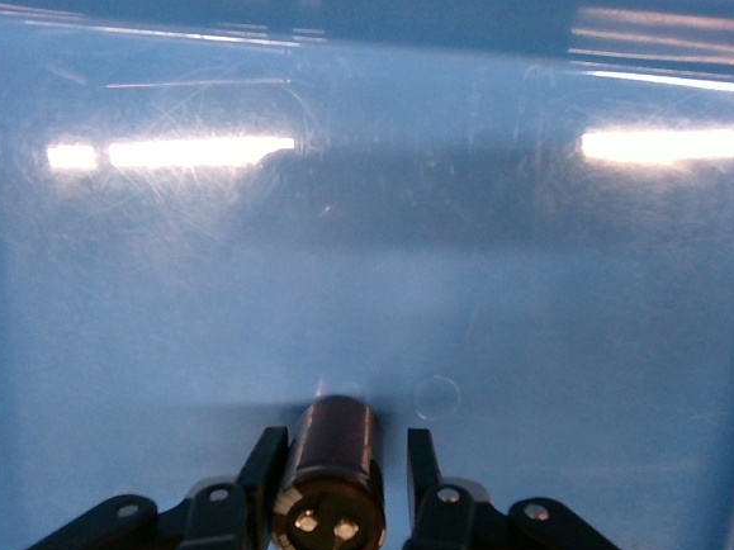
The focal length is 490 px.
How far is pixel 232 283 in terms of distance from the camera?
156mm

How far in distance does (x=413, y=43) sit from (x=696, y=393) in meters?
0.148

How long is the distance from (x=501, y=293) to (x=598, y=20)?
0.277 ft

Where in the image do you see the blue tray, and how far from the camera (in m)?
(474, 231), 0.153 m

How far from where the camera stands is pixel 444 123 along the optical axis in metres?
0.147

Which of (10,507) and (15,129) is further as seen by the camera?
(10,507)

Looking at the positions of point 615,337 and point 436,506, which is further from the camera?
point 615,337

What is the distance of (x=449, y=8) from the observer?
14.1cm

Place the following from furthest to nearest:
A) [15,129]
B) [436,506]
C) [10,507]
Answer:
[10,507]
[15,129]
[436,506]

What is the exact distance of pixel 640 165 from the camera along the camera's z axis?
5.88 inches

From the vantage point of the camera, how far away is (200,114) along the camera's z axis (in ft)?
0.479

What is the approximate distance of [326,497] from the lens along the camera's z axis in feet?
0.397

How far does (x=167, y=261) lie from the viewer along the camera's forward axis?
0.506 feet

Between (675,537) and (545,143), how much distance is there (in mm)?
151

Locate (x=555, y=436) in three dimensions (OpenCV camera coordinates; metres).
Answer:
(0.065, 0.056, 0.167)

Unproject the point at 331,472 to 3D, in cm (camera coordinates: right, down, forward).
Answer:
(-0.9, 5.0, 12.3)

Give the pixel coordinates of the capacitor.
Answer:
[335,466]

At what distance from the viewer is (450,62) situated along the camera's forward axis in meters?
0.143

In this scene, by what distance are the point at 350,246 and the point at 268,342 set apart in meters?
0.041
